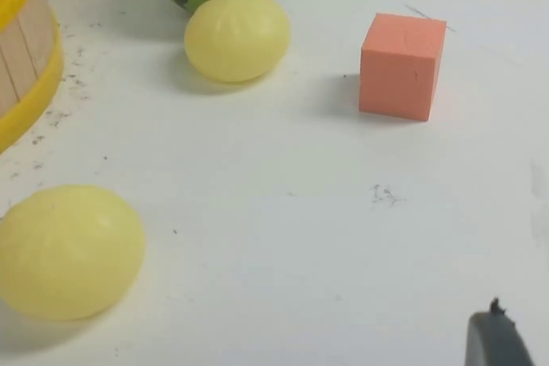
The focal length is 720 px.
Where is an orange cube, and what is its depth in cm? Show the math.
Position in the image: (403, 46)
Edge pixels: (391, 115), (407, 16)
Span in the image = sqrt((407 - 391)^2 + (115 - 16)^2) = 100 px
True span: about 4.6 cm
Depth = focal length * true span / span in the image = 720 * 4.6 / 100 = 33.1 cm
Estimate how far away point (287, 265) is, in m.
0.283
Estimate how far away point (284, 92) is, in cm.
36.4
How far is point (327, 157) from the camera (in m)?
0.327
